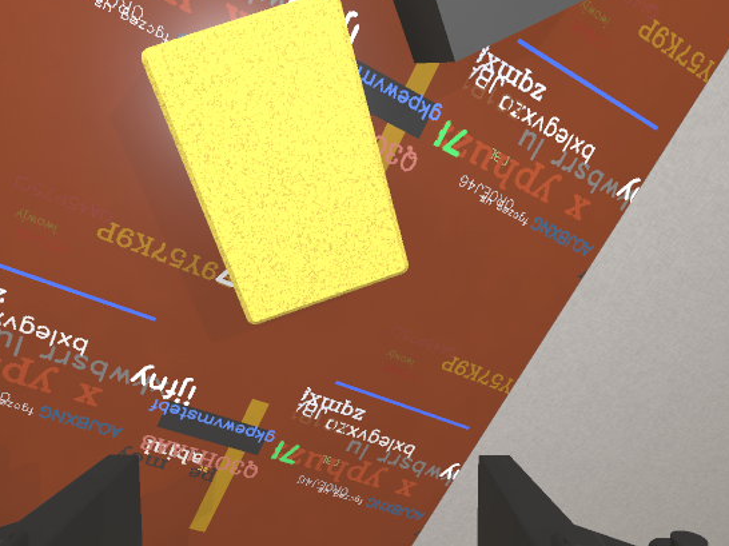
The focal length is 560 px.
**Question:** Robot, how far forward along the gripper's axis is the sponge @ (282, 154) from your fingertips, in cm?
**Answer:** The sponge @ (282, 154) is 7.1 cm ahead.

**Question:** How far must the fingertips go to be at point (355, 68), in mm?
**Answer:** Distance is 132 mm.

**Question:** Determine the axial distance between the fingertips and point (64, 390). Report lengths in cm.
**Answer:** About 11.3 cm.

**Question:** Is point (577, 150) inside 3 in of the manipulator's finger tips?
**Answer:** No.

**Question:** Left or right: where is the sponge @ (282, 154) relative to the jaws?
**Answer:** Left, no doubt.

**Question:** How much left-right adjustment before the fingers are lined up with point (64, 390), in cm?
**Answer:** Just about 11.2 cm left.

